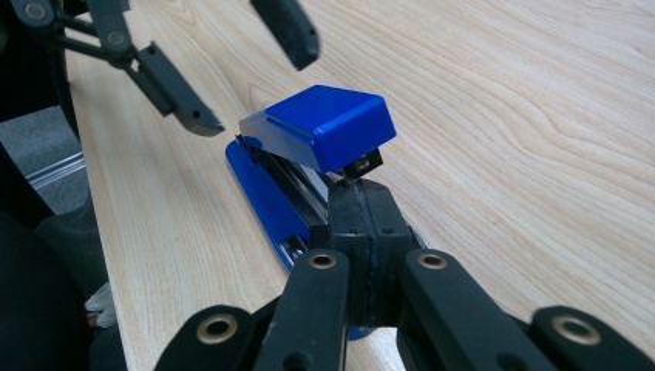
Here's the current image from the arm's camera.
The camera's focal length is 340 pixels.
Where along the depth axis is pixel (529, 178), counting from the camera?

176 mm.

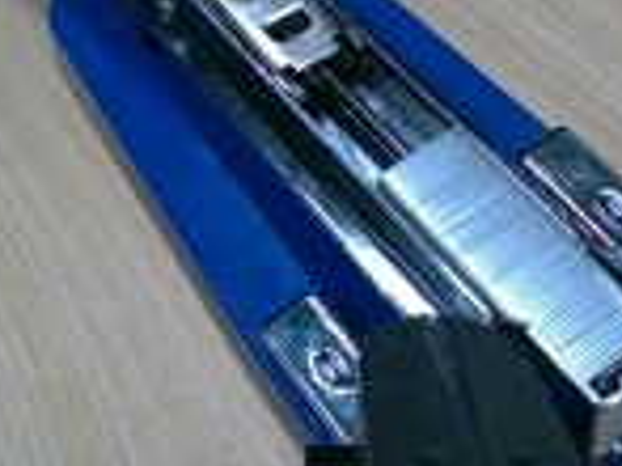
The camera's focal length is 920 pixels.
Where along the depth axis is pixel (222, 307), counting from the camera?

135 mm.

